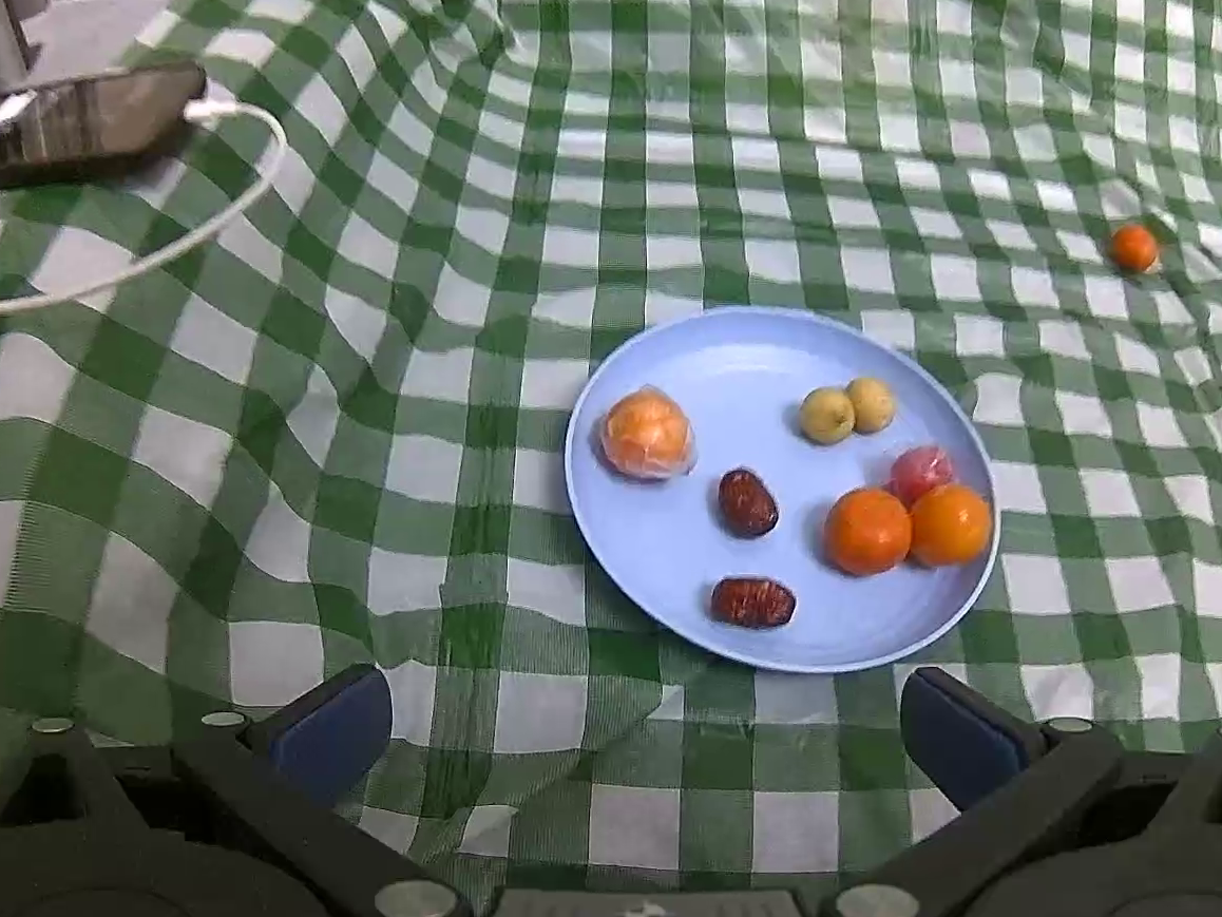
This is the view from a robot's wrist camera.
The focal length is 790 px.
- Camera distance of the red fruit @ (923, 466)?
A) 0.341 m B) 0.648 m
- A
- check: width of the light blue plate @ (741, 370) < 0.35 m?
A) Yes B) No
- A
- I want to know how far the light blue plate @ (741, 370) is from the camera.
A) 0.389 m B) 0.182 m
- A
- What distance is the wrinkled red date @ (759, 605) from the camera at?
A) 0.300 m B) 1.306 m C) 0.626 m
- A
- In this picture, how far from the camera is the yellow-green round fruit @ (823, 419)?
A) 0.135 m B) 0.221 m C) 0.361 m
- C
